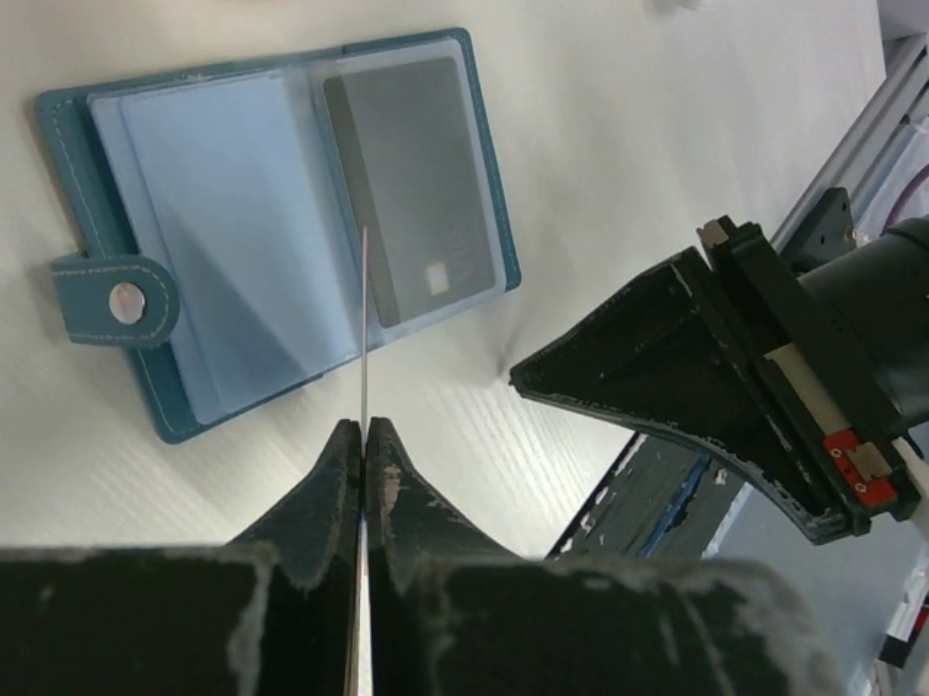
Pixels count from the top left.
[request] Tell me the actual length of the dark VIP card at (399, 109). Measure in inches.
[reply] 3 inches
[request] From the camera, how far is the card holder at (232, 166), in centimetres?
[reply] 19 centimetres
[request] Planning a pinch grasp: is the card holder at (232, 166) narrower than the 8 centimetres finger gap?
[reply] no
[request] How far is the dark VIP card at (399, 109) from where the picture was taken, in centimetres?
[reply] 21 centimetres
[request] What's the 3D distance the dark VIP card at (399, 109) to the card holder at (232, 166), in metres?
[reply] 0.06 metres
